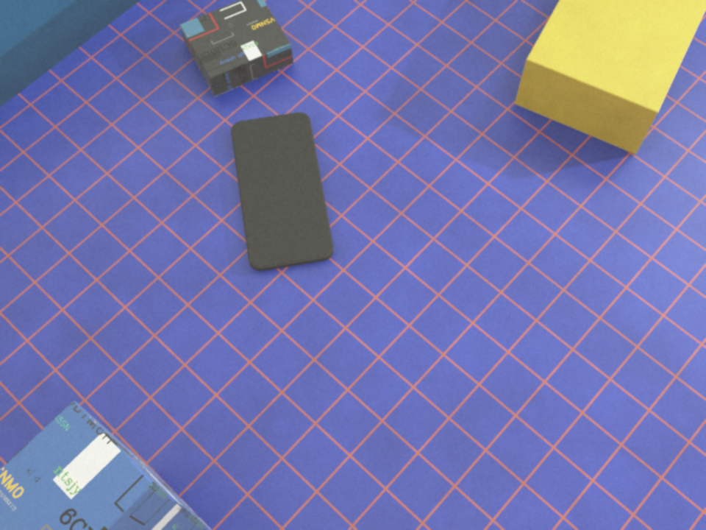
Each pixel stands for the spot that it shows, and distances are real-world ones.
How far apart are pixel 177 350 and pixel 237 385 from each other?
59 millimetres

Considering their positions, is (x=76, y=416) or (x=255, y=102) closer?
(x=76, y=416)

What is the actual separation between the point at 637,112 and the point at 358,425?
1.158 ft

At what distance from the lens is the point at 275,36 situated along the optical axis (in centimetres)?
79.8

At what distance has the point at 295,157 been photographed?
0.766m

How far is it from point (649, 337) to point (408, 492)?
236 millimetres

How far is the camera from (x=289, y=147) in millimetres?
771

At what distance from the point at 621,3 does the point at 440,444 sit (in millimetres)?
423

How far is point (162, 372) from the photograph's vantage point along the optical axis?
0.692 meters

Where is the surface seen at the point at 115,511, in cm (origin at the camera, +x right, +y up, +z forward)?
(-12.6, -13.1, 45.5)

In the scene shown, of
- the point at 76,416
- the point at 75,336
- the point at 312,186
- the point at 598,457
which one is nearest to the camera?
the point at 76,416

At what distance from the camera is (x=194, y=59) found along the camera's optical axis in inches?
32.31

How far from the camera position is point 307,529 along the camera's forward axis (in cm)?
63.9

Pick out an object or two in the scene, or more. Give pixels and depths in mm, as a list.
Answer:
- phone (281,192): 751 mm

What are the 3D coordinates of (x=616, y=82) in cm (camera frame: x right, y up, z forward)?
(22.4, 15.5, 72.5)

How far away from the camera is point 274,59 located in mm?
803

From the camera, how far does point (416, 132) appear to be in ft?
2.577

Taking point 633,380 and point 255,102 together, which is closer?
point 633,380
